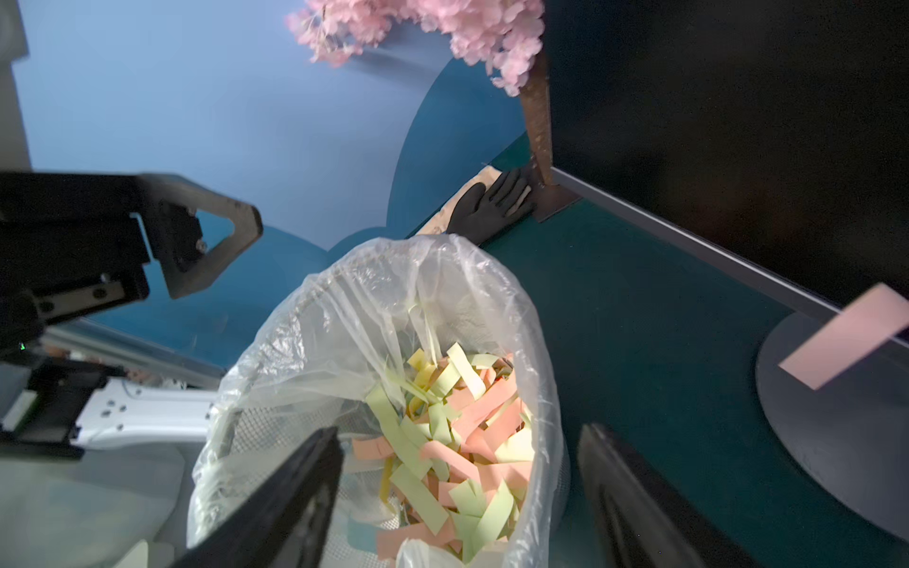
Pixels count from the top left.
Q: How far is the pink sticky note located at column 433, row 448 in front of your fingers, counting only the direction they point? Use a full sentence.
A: The forward offset of the pink sticky note located at column 433, row 448 from the gripper's fingertips along the gripper's axis is 15.1 cm.
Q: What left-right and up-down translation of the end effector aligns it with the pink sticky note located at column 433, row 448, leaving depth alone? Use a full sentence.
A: Aiming the tool tip at the pink sticky note located at column 433, row 448 without moving forward requires 2.4 cm to the left and 21.4 cm down.
